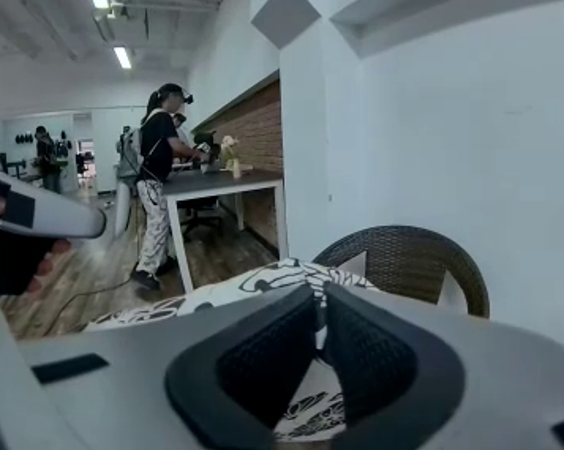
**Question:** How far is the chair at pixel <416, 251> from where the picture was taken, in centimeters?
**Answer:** 71.9 centimeters

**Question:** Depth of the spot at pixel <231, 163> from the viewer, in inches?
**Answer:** 64.5 inches

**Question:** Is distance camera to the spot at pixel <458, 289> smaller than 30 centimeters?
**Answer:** no

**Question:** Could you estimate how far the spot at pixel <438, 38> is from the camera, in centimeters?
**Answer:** 48.5 centimeters

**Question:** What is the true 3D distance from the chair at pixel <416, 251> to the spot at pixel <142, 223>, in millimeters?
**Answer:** 3524 millimeters

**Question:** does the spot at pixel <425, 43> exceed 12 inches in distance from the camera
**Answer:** yes

